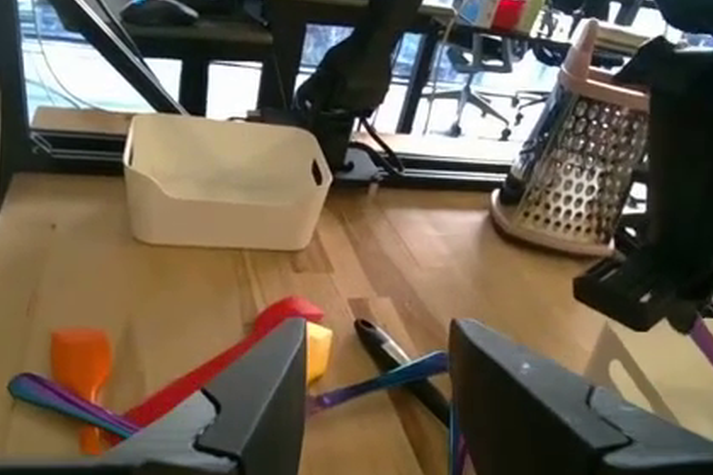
the white bin how wide
18.9 centimeters
distance camera the orange spatula
40.3 centimeters
how far is it the orange spatula at pixel [79, 344] to the white bin at pixel [227, 177]
28.4 centimeters
